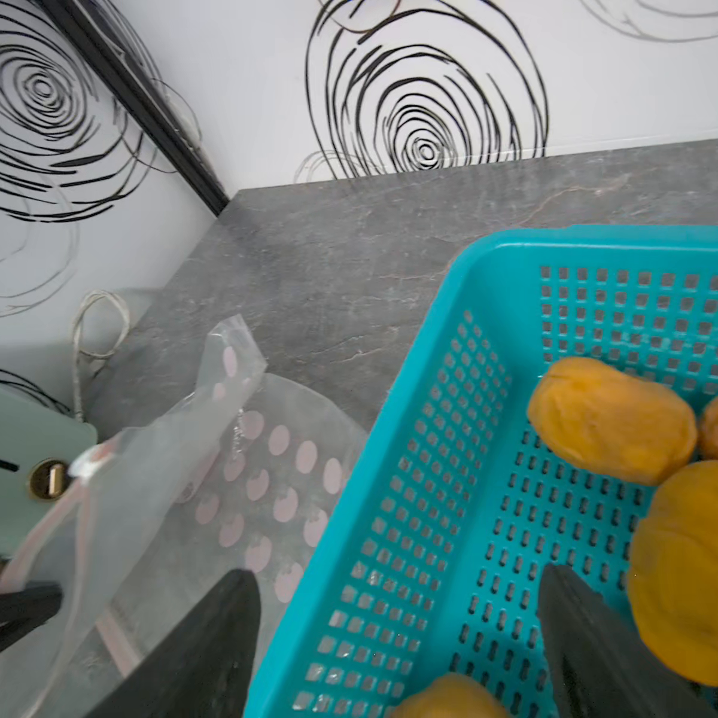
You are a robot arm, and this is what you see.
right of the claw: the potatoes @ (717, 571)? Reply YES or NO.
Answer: YES
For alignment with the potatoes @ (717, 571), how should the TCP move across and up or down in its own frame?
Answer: right: 0.126 metres; down: 0.055 metres
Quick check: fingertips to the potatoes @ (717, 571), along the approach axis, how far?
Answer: 0.046 metres
